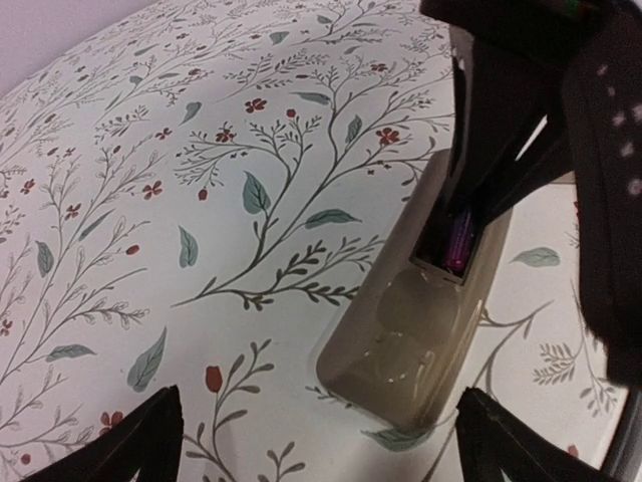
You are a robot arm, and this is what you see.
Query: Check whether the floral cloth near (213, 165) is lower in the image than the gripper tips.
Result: No.
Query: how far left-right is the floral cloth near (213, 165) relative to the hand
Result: Left: 6.4 centimetres.
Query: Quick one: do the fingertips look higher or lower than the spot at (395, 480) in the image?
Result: Higher.
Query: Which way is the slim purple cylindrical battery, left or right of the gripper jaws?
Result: Right.
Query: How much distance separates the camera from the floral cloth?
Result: 19.5 centimetres.
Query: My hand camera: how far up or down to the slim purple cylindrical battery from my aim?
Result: Up: 3.2 centimetres.
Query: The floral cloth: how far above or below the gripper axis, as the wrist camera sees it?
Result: Up: 4.2 centimetres.
